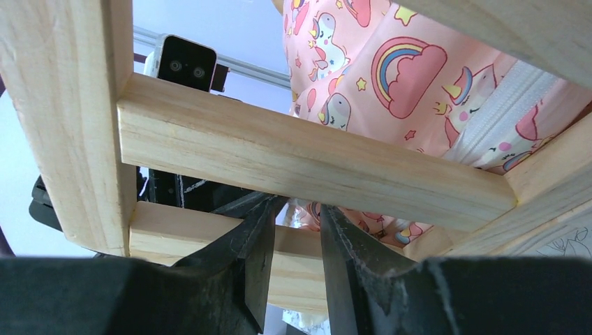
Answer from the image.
Operator: Farther one, the spot at <520, 125> or the slat located at <279, 157>?
Robot: the spot at <520, 125>
Operator: Find the distance between the spot at <208, 117> and the camera. Measure in inches.
Robot: 4 inches
Operator: Report the point-to-point distance between the spot at <169, 36> and the slat located at <279, 157>. Measure in inches.
Robot: 7 inches
Operator: As seen in the photo, which lies farther from the camera: the spot at <514, 59> or the spot at <256, 239>?
Robot: the spot at <514, 59>
Operator: Which is closer: the spot at <230, 262>, the spot at <169, 36>?
Robot: the spot at <230, 262>
Operator: How far is the spot at <417, 51> from me, looking through this camera? Measure in inches.
Robot: 5 inches
